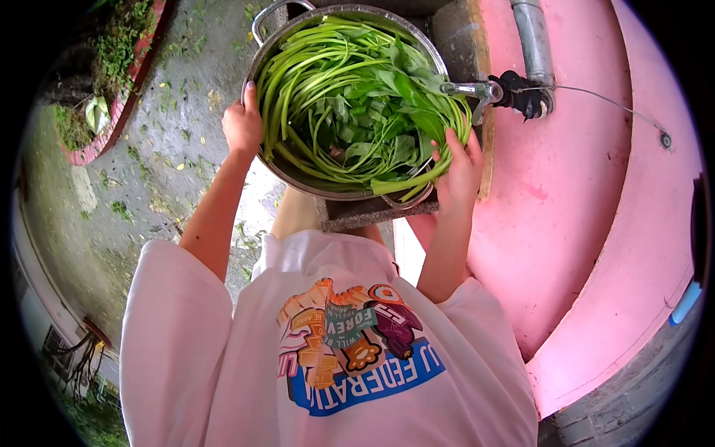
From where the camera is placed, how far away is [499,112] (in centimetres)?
41.4

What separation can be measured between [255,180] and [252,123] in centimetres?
105.8

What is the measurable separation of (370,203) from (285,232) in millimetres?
227

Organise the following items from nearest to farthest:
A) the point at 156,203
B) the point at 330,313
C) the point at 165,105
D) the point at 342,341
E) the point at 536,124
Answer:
1. the point at 342,341
2. the point at 330,313
3. the point at 536,124
4. the point at 165,105
5. the point at 156,203

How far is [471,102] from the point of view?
0.27m

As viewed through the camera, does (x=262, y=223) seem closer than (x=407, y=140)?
No

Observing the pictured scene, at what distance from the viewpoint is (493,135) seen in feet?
1.50

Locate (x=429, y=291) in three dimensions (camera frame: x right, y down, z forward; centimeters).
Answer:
(10.6, 9.3, 33.2)

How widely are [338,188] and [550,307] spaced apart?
1.702ft

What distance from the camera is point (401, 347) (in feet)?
0.67

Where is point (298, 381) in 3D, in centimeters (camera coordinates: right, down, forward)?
(-4.6, 11.4, 14.1)

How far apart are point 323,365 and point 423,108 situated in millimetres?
359

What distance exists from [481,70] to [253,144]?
1.665 feet

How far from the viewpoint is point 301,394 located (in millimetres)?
131

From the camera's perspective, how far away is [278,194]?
1.26 meters

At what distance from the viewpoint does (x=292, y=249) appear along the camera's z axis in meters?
0.49

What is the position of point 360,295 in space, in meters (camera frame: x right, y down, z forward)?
(0.001, 0.086, 0.294)

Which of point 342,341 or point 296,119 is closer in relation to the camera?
point 342,341

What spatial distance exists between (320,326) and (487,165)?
0.54m

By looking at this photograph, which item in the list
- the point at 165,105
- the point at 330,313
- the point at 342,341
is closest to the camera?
the point at 342,341

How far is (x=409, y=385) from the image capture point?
0.17m

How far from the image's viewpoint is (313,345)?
6.93 inches
